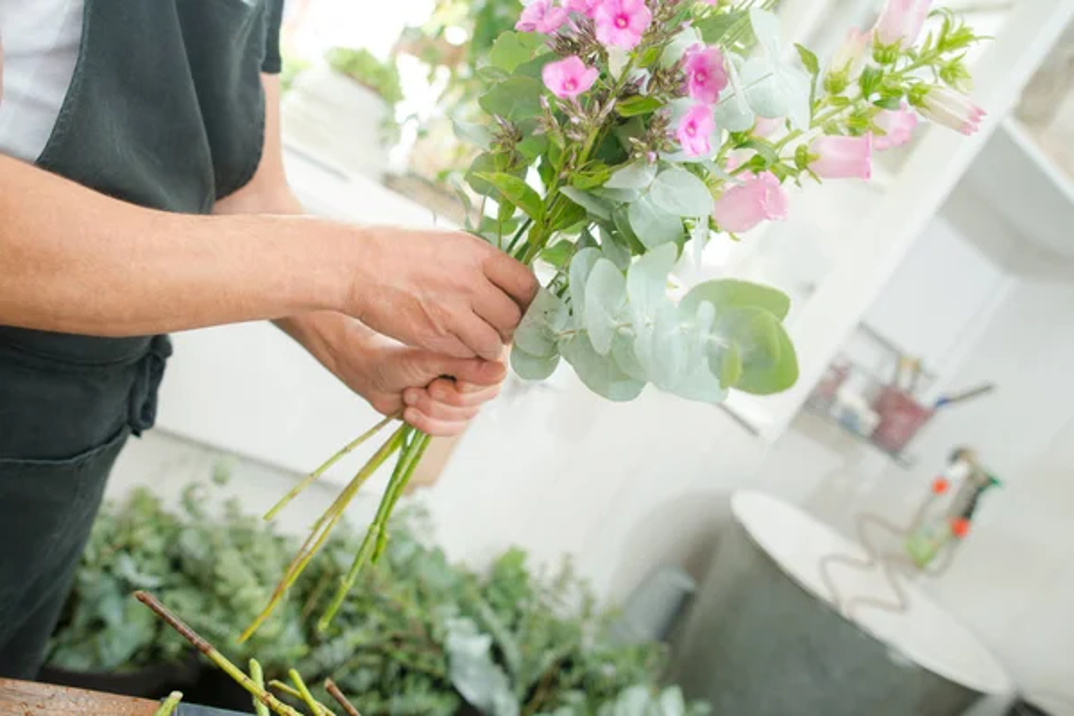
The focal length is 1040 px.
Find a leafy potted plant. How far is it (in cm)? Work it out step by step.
Location: (346, 111)
Endpoints: (340, 170), (351, 49)
Size in pixels = √((351 − 340)² + (170 − 49)²) = 121 px
Actual size ≈ 18.1 cm
Distance = focal length × actual size / size in pixels = 1040 × 18.1 / 121 = 155.6 cm
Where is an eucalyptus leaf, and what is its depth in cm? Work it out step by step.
Location: (736, 298)
Endpoints: (686, 294), (790, 301)
Size in pixels = √((790 − 686)² + (301 − 294)²) = 104 px
Actual size ≈ 5.9 cm
Distance = focal length × actual size / size in pixels = 1040 × 5.9 / 104 = 59.0 cm
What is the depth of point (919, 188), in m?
1.788
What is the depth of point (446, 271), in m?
0.679
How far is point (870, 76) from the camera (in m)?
0.660
